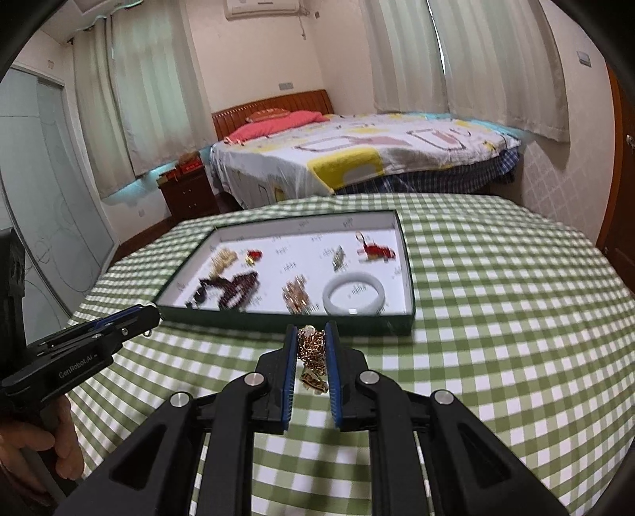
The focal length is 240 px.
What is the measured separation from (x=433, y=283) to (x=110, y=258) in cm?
248.5

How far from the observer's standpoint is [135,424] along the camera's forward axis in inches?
6.81

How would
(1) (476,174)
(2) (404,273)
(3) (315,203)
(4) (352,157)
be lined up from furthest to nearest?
(1) (476,174) > (4) (352,157) > (3) (315,203) > (2) (404,273)

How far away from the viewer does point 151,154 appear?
5.790ft

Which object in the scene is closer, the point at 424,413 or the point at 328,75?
the point at 424,413

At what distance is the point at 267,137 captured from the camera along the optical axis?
5.286 feet

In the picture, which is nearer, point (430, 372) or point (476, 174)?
point (430, 372)

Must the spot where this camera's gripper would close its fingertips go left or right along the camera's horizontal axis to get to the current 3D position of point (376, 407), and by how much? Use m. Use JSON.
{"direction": "right", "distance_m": 0.018}

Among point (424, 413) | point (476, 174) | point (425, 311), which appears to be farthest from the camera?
point (476, 174)

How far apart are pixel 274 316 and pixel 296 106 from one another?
278.4 cm

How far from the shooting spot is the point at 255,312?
23.2 centimetres

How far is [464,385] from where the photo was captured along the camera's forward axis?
0.160 meters

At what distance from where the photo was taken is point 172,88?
1547 mm

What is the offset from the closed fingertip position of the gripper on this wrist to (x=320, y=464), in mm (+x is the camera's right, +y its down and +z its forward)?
(7, 107, 10)

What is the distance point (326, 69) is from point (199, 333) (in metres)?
3.037

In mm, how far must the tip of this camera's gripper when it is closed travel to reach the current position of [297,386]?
96

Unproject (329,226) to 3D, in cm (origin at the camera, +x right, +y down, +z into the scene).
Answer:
(3.2, -7.4, 38.8)

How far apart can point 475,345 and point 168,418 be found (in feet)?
0.788

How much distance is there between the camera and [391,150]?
2.021ft

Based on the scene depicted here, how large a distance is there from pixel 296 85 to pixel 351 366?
3.023m

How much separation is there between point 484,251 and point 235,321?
0.343 metres

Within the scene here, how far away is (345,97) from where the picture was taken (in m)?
2.129

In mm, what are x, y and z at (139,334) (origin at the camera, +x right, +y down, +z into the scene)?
(-129, 47, 147)

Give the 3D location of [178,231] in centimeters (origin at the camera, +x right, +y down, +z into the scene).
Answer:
(-38.8, -11.9, 63.7)

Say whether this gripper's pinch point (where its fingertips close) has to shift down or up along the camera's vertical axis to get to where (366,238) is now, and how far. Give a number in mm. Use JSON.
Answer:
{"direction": "up", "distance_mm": 87}

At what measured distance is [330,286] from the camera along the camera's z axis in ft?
0.921

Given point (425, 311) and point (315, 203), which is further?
point (315, 203)
